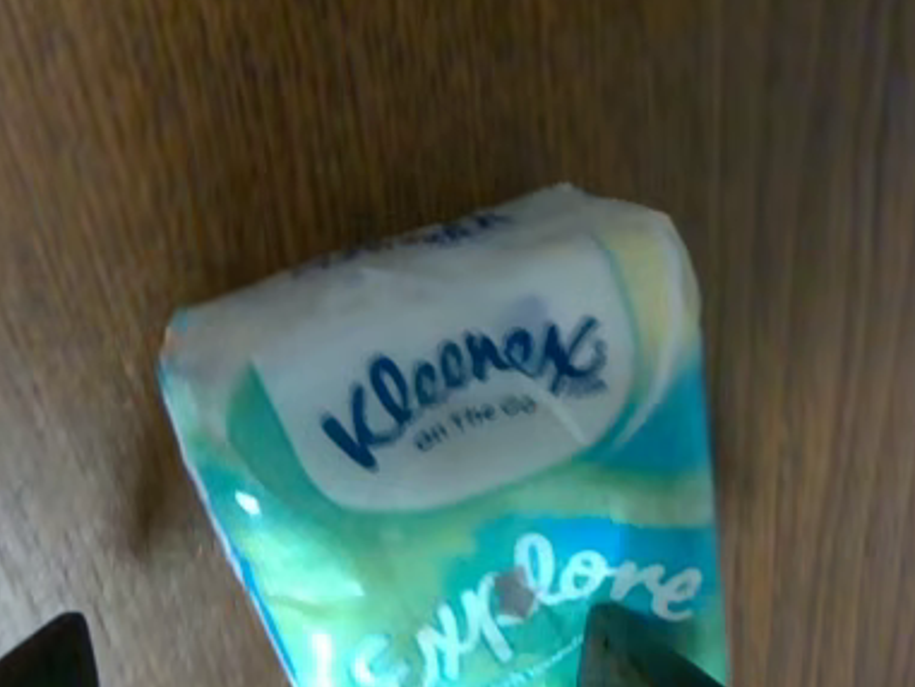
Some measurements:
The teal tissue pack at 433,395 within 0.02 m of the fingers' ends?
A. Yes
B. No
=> B.
